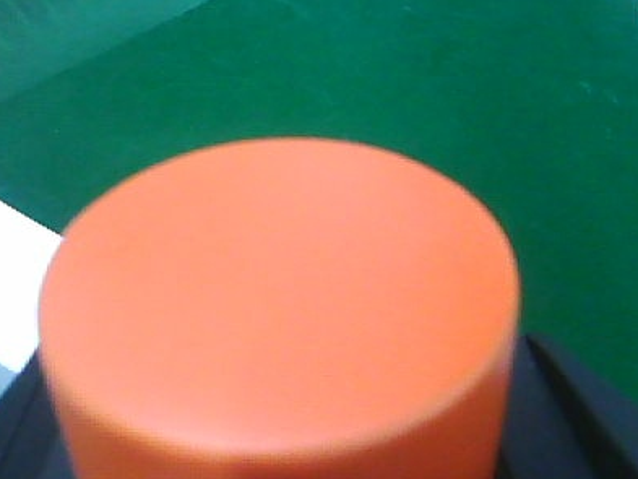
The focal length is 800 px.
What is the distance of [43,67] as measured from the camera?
48.0cm

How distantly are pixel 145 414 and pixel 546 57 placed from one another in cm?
46.7

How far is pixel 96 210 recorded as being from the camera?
88mm

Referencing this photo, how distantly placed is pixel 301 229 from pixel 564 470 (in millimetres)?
38

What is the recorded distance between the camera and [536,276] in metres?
0.387

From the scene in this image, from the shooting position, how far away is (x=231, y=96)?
46.4cm

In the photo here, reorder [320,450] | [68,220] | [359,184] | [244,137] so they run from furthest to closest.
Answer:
[244,137]
[68,220]
[359,184]
[320,450]

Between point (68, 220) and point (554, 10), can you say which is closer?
point (68, 220)

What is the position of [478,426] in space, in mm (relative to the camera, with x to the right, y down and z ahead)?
(14, 17, 76)

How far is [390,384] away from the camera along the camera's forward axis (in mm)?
70

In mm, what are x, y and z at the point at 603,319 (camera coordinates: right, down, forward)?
(128, 36, 374)

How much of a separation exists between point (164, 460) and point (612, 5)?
53.0 cm

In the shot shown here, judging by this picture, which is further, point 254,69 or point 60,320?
point 254,69

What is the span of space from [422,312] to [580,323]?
1.041ft

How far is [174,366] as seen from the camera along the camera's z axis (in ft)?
0.232

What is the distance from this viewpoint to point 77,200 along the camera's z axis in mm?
411

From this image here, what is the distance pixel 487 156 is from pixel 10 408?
37.2 cm

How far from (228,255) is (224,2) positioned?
1.562ft

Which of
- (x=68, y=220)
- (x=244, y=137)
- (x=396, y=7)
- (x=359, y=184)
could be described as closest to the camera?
(x=359, y=184)

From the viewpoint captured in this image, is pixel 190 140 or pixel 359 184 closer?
pixel 359 184

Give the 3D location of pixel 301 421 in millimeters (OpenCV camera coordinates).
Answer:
(-2, 15, 67)

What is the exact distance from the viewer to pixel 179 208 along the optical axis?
0.084 m

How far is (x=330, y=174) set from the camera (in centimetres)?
8.7
